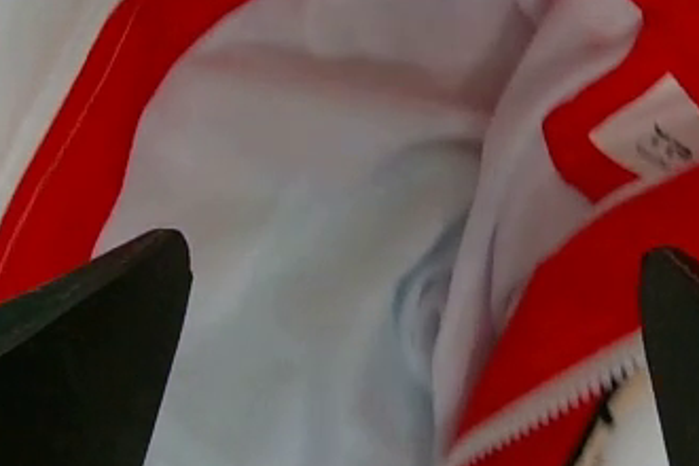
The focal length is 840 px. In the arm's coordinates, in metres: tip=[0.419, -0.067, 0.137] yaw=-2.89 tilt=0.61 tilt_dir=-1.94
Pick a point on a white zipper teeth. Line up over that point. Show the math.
White zipper teeth: at (596, 375)
Going straight down, the gripper lands at: (275, 71)
Offset right in the picture ≈ 0.063 m
Offset up in the picture ≈ -0.065 m
Picture right, in the arm's axes = (cos(yaw), sin(yaw)) = (cos(-2.89), sin(-2.89)) = (-0.969, -0.249)
Picture up, in the arm's axes = (-sin(yaw), cos(yaw)) = (0.249, -0.969)
Move = offset right × picture right + offset up × picture up = 0.063 × (-0.969, -0.249) + (-0.065) × (0.249, -0.969) = (-0.077, 0.047) m
New position = tip + move = (0.419, -0.067) + (-0.077, 0.047) = (0.342, -0.020) m
Distance to move = √((-0.077)² + 0.047²) = 0.090 m
Lined up already (within 0.02 m)? 0.090 ≥ 0.02, so no
